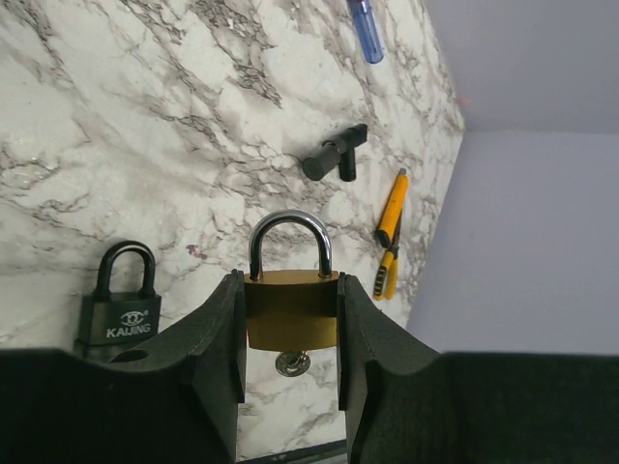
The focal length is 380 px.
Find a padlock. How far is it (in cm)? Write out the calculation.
Location: (117, 321)
Opposite edges: (85, 295), (159, 308)
Apparent span = sqrt((159 - 85)**2 + (308 - 295)**2) = 75 px
Actual span ~ 5.1 cm
Depth = focal length * actual span / apparent span = 380 * 5.1 / 75 = 25.8 cm
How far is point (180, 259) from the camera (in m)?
0.325
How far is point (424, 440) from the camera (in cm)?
4.6
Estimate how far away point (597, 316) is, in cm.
66.4
